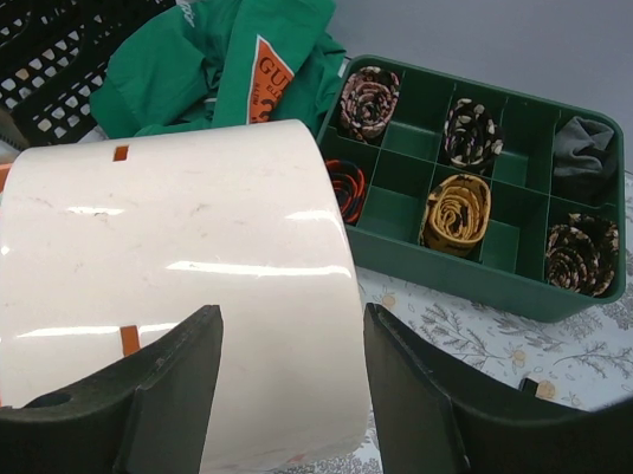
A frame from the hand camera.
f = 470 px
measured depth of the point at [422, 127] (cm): 59
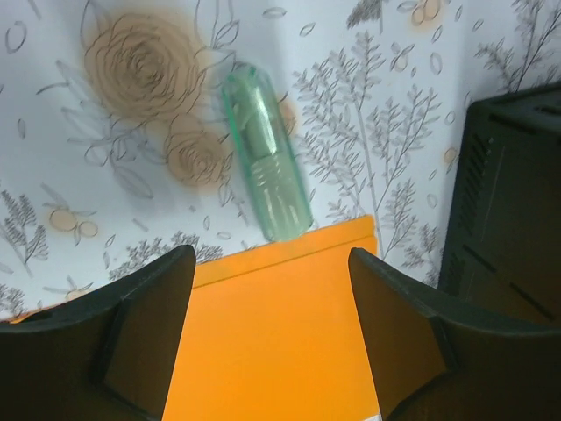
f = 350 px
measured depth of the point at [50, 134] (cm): 14
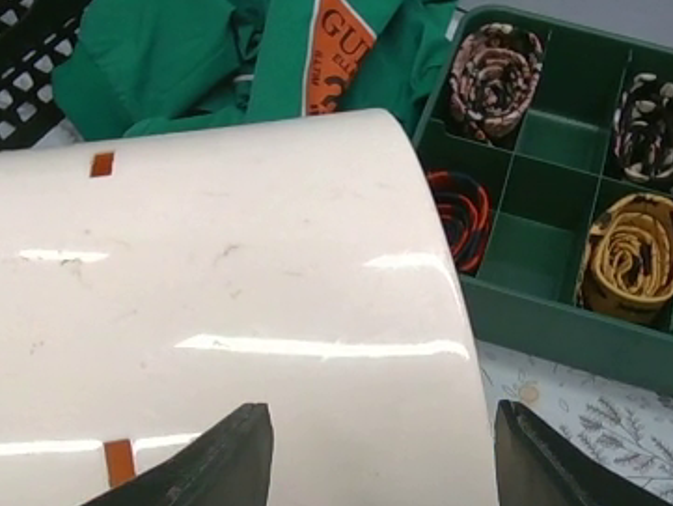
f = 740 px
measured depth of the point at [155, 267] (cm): 23
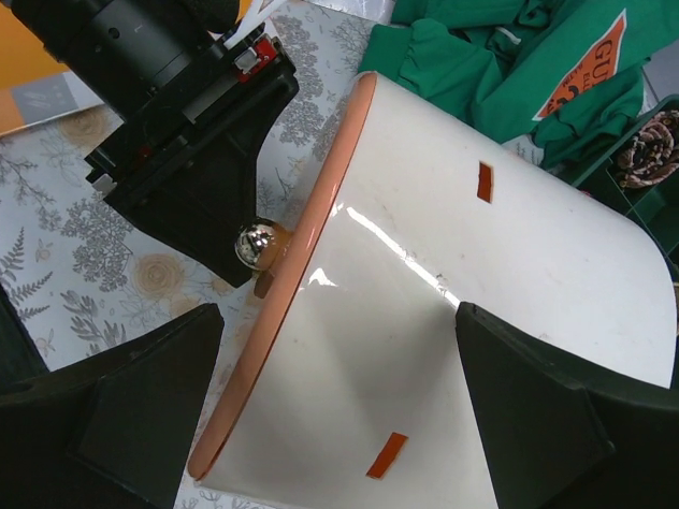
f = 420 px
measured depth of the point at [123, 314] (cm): 36
